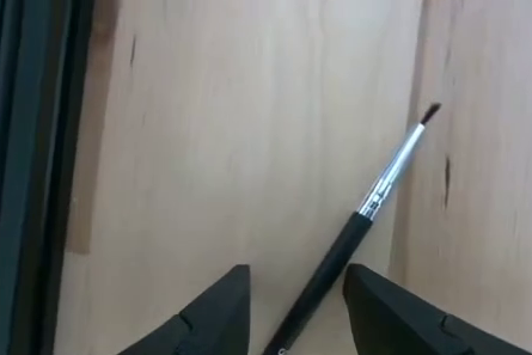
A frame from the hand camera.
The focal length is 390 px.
> Horizontal and vertical move so the jaws point at the thin makeup brush at (355, 228)? Roughly is fine.
Right by 1 cm, up by 2 cm.
